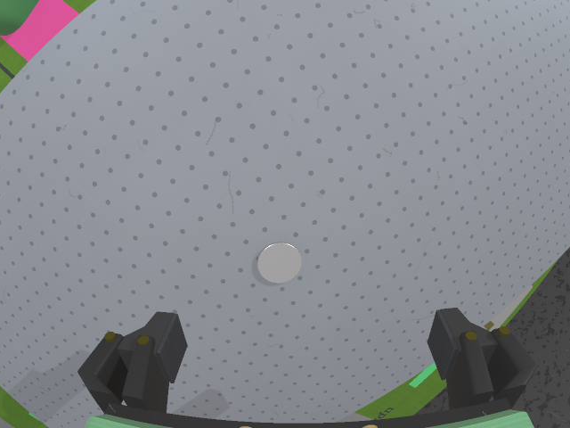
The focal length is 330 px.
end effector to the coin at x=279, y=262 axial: 2 inches
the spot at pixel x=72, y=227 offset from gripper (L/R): 5 inches left
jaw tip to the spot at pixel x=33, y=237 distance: 6 inches
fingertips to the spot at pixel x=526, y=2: 6 inches right / 6 inches up / 4 inches forward
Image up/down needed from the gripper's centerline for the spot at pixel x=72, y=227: Up
